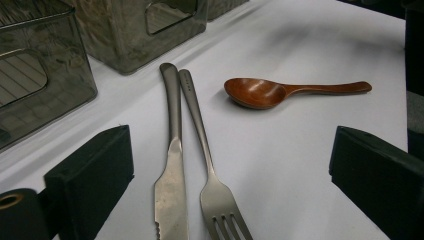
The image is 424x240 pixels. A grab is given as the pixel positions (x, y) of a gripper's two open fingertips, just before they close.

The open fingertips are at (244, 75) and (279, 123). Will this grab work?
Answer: Yes

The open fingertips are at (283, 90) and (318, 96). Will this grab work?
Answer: No

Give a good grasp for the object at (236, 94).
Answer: [[297, 84], [309, 103]]

